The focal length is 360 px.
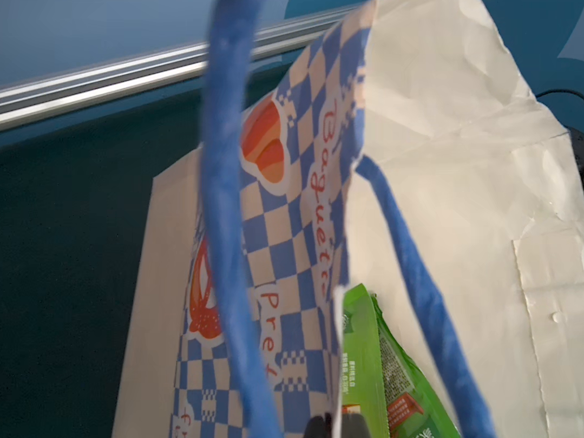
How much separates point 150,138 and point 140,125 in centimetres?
2.5

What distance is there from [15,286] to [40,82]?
21.3cm

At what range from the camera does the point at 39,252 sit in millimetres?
425

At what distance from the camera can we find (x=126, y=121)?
20.33 inches

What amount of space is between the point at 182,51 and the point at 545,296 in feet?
1.660

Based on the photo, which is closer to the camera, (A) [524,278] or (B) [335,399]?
(B) [335,399]

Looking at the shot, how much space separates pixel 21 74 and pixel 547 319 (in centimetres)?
58.3

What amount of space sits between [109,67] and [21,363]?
0.316 m

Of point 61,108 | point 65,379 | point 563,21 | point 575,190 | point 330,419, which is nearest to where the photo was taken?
point 330,419

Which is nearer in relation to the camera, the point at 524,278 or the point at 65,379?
the point at 524,278

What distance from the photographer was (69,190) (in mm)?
462

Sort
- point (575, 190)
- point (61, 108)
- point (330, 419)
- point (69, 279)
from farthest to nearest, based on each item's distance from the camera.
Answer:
point (61, 108)
point (69, 279)
point (575, 190)
point (330, 419)

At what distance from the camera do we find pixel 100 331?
0.390 meters

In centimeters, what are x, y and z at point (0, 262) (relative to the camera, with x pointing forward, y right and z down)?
(41.7, -29.0, 4.0)

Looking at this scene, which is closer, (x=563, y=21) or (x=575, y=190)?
(x=575, y=190)

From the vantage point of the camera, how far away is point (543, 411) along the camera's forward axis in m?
0.233

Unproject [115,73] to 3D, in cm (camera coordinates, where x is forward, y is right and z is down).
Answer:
(48.1, -21.4, -16.9)

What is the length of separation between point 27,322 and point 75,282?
0.049m

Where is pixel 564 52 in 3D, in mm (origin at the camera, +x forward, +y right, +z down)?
(567, 479, -274)

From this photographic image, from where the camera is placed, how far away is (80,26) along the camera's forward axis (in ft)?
1.500

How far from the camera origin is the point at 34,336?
1.263ft

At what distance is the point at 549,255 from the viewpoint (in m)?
0.235

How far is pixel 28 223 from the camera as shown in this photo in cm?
43.9
